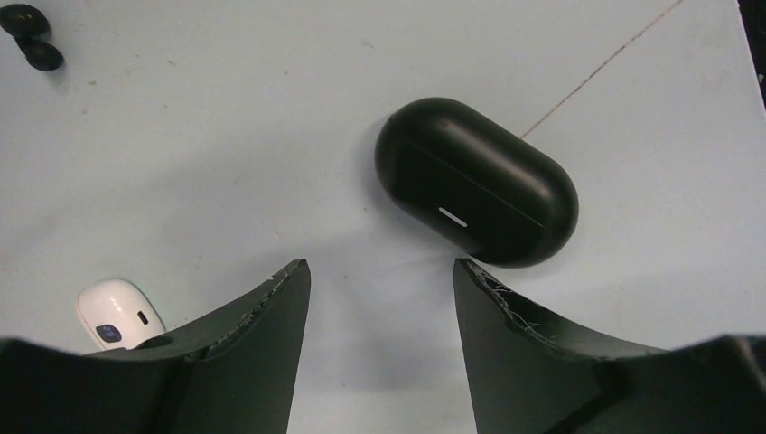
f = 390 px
the charging case seen at (466, 176) lateral offset from jaws: right: 25 mm
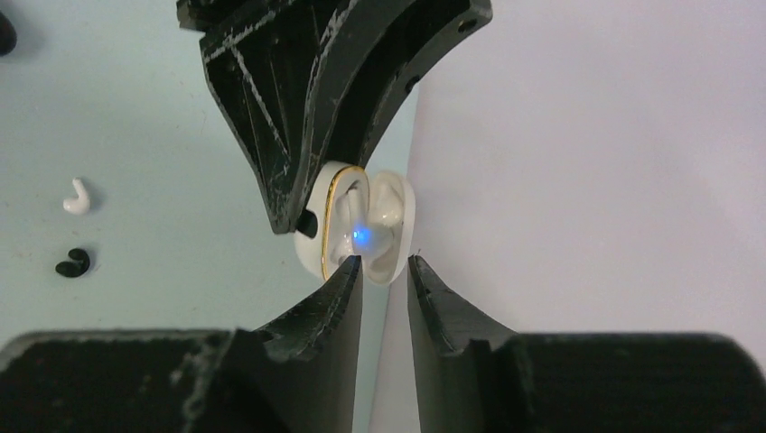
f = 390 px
the small white earbud seen at (75, 205) lateral offset from jaws: left: 279 mm
